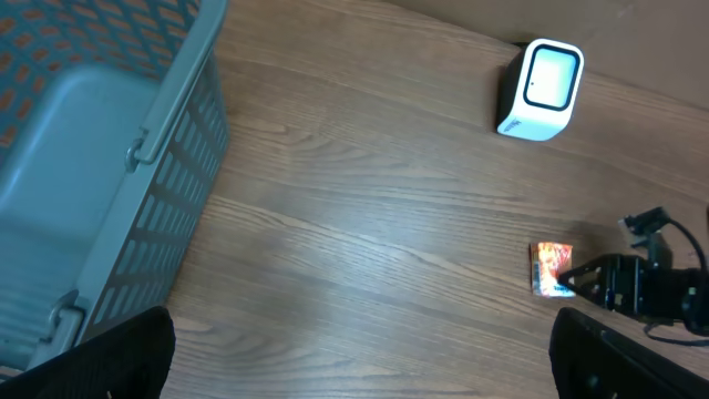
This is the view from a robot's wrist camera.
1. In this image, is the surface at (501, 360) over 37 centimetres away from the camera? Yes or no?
Yes.
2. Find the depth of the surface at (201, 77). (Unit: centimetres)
Approx. 28.9 centimetres.
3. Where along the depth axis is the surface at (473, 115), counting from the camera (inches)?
Approx. 22.3 inches.
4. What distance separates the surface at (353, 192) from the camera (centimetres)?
Approx. 51.7 centimetres.
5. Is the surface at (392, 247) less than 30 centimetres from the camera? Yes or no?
No.
